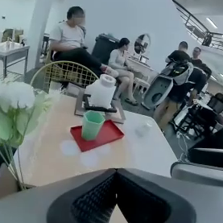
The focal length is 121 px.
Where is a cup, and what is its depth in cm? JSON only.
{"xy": [93, 126], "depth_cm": 38.4}
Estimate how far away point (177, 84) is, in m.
1.36
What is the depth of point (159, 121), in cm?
179.2
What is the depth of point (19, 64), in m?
1.84
